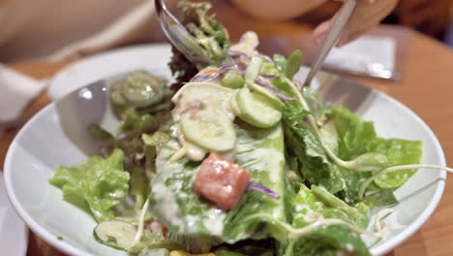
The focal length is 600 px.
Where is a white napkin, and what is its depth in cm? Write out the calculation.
Position in the image: (364, 54)
Edge pixels: (325, 60), (395, 50)
Size in the image = sqrt((395 - 325)**2 + (60 - 50)**2) = 71 px
True size ~ 6.4 cm
Depth = focal length * true size / size in the image = 600 * 6.4 / 71 = 54.1 cm
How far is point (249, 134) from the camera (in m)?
0.292
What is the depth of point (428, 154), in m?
0.328
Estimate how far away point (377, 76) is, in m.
0.517
